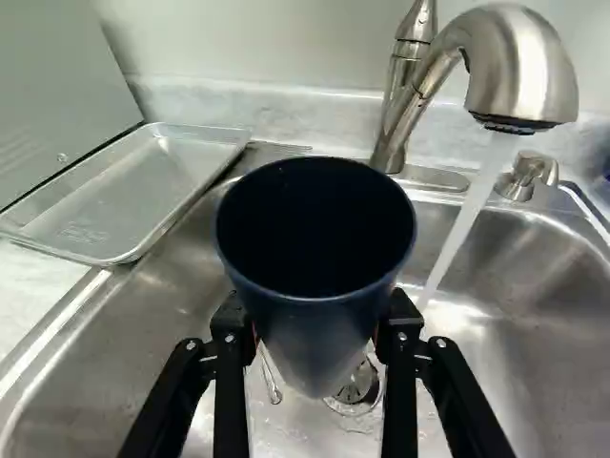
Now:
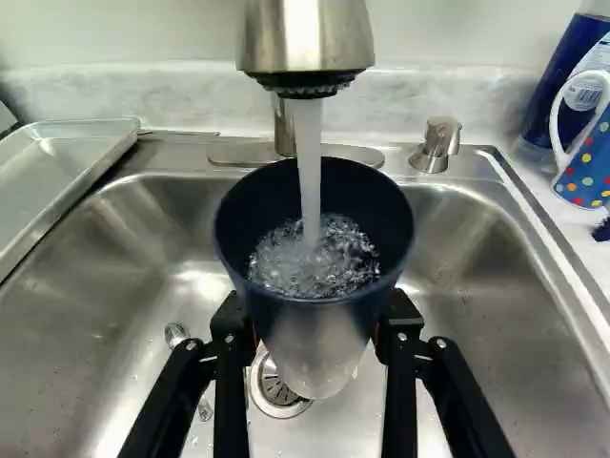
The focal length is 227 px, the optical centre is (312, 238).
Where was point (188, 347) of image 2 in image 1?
on the gripper
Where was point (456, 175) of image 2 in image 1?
[540, 205]
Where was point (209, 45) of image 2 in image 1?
[320, 74]
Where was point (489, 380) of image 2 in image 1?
[561, 407]
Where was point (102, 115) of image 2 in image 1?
[215, 123]
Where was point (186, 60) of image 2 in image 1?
[297, 85]
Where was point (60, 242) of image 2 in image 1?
[192, 223]
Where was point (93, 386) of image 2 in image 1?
hidden
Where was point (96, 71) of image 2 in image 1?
[221, 86]
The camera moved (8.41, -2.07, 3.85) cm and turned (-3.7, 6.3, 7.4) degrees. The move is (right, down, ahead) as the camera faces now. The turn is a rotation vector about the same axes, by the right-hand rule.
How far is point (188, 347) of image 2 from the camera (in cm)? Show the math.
Match in image 1: it moves with the camera, so can't triangulate
Estimated depth: about 11.7 cm
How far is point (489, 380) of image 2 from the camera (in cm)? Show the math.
Match in image 1: (561, 407)
Lens distortion: too large to triangulate
Estimated depth: about 26.5 cm
